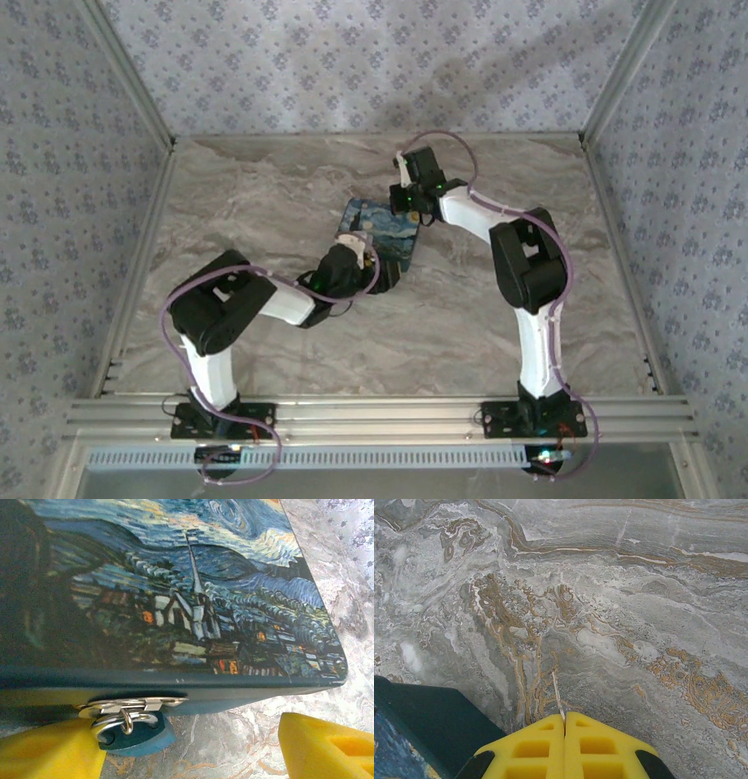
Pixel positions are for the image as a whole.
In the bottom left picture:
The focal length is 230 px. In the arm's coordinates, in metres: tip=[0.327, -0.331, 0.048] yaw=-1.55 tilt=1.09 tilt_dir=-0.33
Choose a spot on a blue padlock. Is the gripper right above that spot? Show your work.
Blue padlock: pixel (140, 735)
Going straight down, the gripper lands at: (193, 725)
Gap right in the image ≈ -0.022 m
Gap up in the image ≈ -0.006 m
Image right, in the arm's axes = (cos(yaw), sin(yaw)) = (cos(-1.55), sin(-1.55)) = (0.021, -1.000)
Image up, in the arm's axes = (-sin(yaw), cos(yaw)) = (1.000, 0.021)
Move = gap right × image right + gap up × image up = -0.022 × (0.021, -1.000) + (-0.006) × (1.000, 0.021) = (-0.006, 0.022) m
Target = tip + move = (0.327, -0.331) + (-0.006, 0.022) = (0.321, -0.309) m
Distance to move = √((-0.006)² + 0.022²) = 0.023 m
Lined up (within 0.02 m)? 0.023 ≥ 0.02, so no
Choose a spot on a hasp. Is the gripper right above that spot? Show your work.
Hasp: pixel (137, 704)
Going straight down, the gripper lands at: (193, 725)
Gap right in the image ≈ -0.031 m
Gap up in the image ≈ 0.000 m
Image right, in the arm's axes = (cos(yaw), sin(yaw)) = (cos(-1.55), sin(-1.55)) = (0.021, -1.000)
Image up, in the arm's axes = (-sin(yaw), cos(yaw)) = (1.000, 0.021)
Move = gap right × image right + gap up × image up = -0.031 × (0.021, -1.000) + 0.000 × (1.000, 0.021) = (-0.001, 0.031) m
Target = tip + move = (0.327, -0.331) + (-0.001, 0.031) = (0.326, -0.300) m
Distance to move = √((-0.001)² + 0.031²) = 0.031 m
Lined up (within 0.02 m)? 0.031 ≥ 0.02, so no
